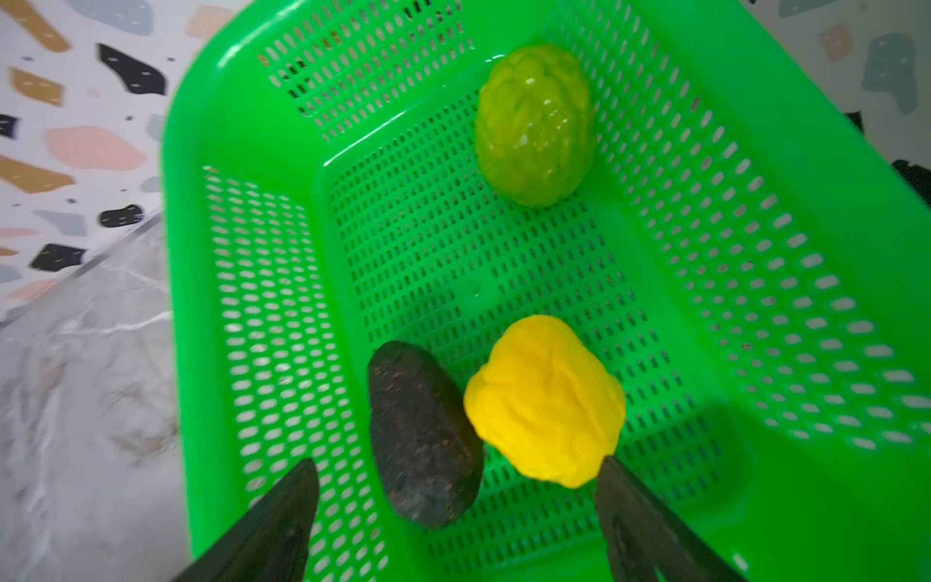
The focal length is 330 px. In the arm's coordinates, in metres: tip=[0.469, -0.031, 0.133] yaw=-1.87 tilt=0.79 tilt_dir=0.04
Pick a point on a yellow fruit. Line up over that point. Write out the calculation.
Yellow fruit: at (544, 403)
Going straight down, the gripper lands at: (492, 444)
Offset right in the image ~ 0.023 m
Offset up in the image ~ 0.017 m
Image right, in the arm's axes = (cos(yaw), sin(yaw)) = (cos(-1.87), sin(-1.87)) = (-0.295, -0.956)
Image up, in the arm's axes = (-sin(yaw), cos(yaw)) = (0.956, -0.295)
Move = offset right * image right + offset up * image up = 0.023 * (-0.295, -0.956) + 0.017 * (0.956, -0.295) = (0.009, -0.027) m
Goal = tip + move = (0.469, -0.031) + (0.009, -0.027) = (0.478, -0.058) m
Distance to move = sqrt(0.009**2 + (-0.027)**2) = 0.028 m
Lined up already (within 0.02 m)? 0.028 >= 0.02, so no
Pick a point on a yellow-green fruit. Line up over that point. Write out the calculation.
Yellow-green fruit: at (534, 126)
Going straight down, the gripper lands at: (492, 444)
Offset right in the image ~ 0.027 m
Offset up in the image ~ 0.135 m
Image right, in the arm's axes = (cos(yaw), sin(yaw)) = (cos(-1.87), sin(-1.87)) = (-0.295, -0.956)
Image up, in the arm's axes = (-sin(yaw), cos(yaw)) = (0.956, -0.295)
Move = offset right * image right + offset up * image up = 0.027 * (-0.295, -0.956) + 0.135 * (0.956, -0.295) = (0.121, -0.066) m
Goal = tip + move = (0.469, -0.031) + (0.121, -0.066) = (0.590, -0.097) m
Distance to move = sqrt(0.121**2 + (-0.066)**2) = 0.138 m
Lined up already (within 0.02 m)? 0.138 >= 0.02, so no
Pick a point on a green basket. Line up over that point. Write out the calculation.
Green basket: at (252, 302)
Going straight down, the gripper lands at: (492, 444)
Offset right in the image ~ -0.135 m
Offset up in the image ~ 0.066 m
Image right, in the arm's axes = (cos(yaw), sin(yaw)) = (cos(-1.87), sin(-1.87)) = (-0.295, -0.956)
Image up, in the arm's axes = (-sin(yaw), cos(yaw)) = (0.956, -0.295)
Move = offset right * image right + offset up * image up = -0.135 * (-0.295, -0.956) + 0.066 * (0.956, -0.295) = (0.103, 0.110) m
Goal = tip + move = (0.469, -0.031) + (0.103, 0.110) = (0.572, 0.079) m
Distance to move = sqrt(0.103**2 + 0.110**2) = 0.151 m
Lined up already (within 0.02 m)? 0.151 >= 0.02, so no
